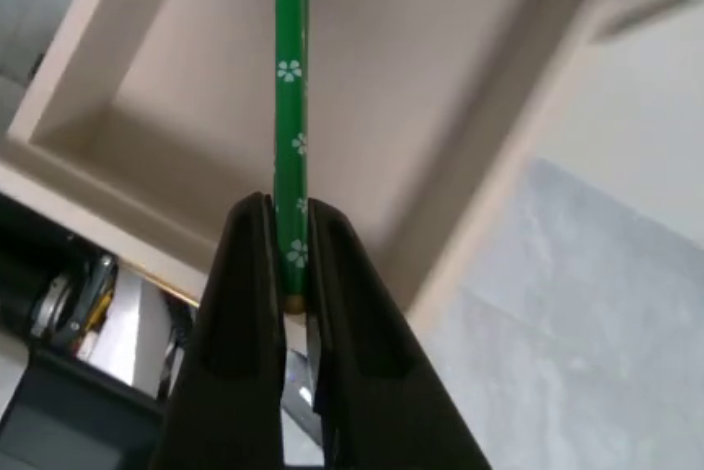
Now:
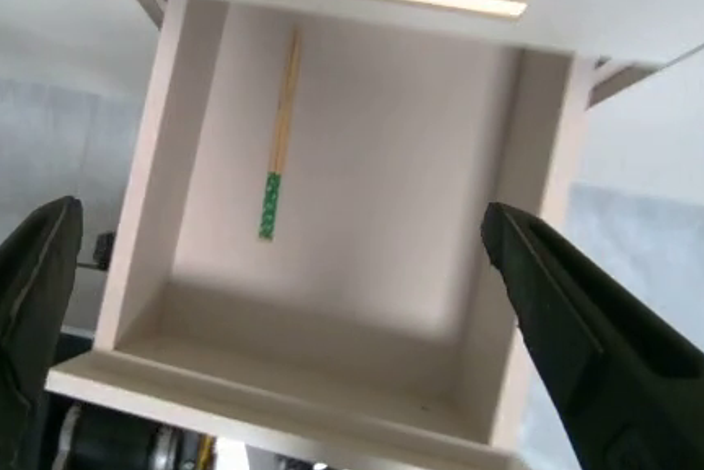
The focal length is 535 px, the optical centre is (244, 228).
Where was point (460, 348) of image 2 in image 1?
[385, 256]
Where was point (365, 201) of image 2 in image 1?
[339, 85]
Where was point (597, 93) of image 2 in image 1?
[607, 24]
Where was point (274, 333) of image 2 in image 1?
[207, 194]
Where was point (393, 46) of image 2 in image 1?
out of view
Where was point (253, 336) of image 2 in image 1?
[184, 191]
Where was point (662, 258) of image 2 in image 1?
[577, 245]
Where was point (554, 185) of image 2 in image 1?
[537, 102]
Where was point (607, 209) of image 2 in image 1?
[546, 186]
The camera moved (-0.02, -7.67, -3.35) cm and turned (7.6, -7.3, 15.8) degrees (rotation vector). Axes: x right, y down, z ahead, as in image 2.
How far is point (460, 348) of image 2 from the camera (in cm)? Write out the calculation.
Match in image 1: (385, 256)
Lens distortion: small
Without the rotation = (385, 256) rotated by (-7.6, 7.3, -15.8) degrees = (475, 278)
Parallax in y = 278 - 348 = -70 px
Pixels from centre = 278 - 228 = 50 px
Depth = (focal length * move down - pixels from centre * move ahead) / parallax = (535 * (-7.67) - 50 * (-3.35)) / (-70) = (-4103.45 - (-167.5)) / (-70) = -3935.95 / (-70) = 56.2 cm
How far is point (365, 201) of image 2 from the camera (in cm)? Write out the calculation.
Match in image 1: (339, 85)
Lens distortion: small
Without the rotation = (339, 85) rotated by (-7.6, 7.3, -15.8) degrees = (373, 126)
Parallax in y = 126 - 201 = -75 px
Pixels from centre = 126 - 228 = -102 px
Depth = (focal length * move down - pixels from centre * move ahead) / parallax = (535 * (-7.67) - (-102) * (-3.35)) / (-75) = (-4103.45 - 341.7) / (-75) = -4445.15 / (-75) = 59.3 cm
